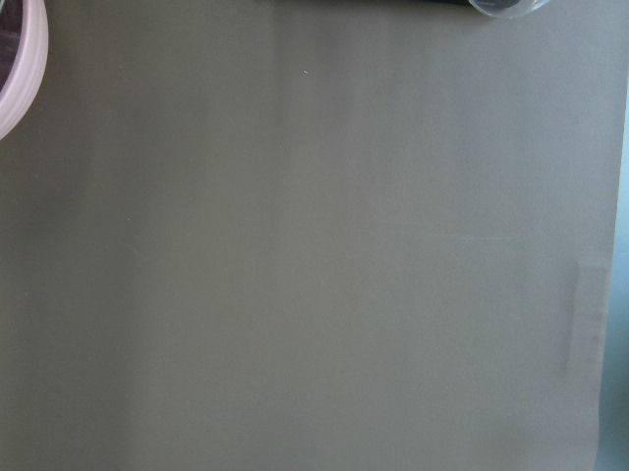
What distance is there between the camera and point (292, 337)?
36.7cm

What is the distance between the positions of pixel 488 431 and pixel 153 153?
36.3 cm

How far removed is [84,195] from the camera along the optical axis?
338 millimetres

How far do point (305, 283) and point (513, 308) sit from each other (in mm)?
182

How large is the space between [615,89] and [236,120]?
0.323 m

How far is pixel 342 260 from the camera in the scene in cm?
36.8

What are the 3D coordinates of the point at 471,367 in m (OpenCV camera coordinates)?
(0.133, 0.114, 0.389)

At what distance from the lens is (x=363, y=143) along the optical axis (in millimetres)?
363

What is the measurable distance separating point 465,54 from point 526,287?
20.2cm

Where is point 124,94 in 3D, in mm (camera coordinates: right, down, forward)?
(-142, -104, 337)

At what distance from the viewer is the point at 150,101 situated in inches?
13.39

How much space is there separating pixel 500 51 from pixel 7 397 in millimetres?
474

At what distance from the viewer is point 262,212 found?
0.357 m

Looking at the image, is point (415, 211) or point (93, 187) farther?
point (415, 211)

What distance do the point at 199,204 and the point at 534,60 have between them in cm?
29.9

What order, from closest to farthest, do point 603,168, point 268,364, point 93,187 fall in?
1. point 93,187
2. point 268,364
3. point 603,168

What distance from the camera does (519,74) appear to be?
37.7 cm

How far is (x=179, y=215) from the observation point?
34.8cm

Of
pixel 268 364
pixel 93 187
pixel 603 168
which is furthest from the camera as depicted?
pixel 603 168

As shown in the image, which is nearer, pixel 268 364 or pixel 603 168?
pixel 268 364

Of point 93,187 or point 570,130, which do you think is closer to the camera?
point 93,187

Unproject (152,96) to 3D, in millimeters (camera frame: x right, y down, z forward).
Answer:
(-122, -103, 340)

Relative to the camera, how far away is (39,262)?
1.107 feet
